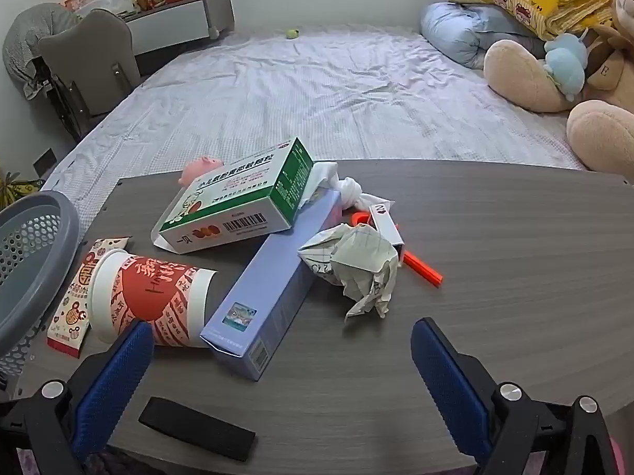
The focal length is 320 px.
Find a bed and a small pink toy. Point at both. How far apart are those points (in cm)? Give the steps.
Bed: pixel (333, 94), depth ≈ 71.6 cm
Small pink toy: pixel (199, 168), depth ≈ 32.2 cm
Difference across the image ≈ 35.2 cm
Depth difference = 71.6 − 32.2 = 39.4 cm
Total distance = √(difference across the image² + depth difference²) = √(35.2² + 39.4²) = 52.8 cm
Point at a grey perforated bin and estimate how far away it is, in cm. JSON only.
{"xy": [15, 271], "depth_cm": 39.0}
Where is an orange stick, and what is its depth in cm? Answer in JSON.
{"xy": [423, 268], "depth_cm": 23.3}
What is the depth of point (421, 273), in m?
0.237
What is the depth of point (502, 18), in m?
0.718
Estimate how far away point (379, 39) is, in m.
1.127
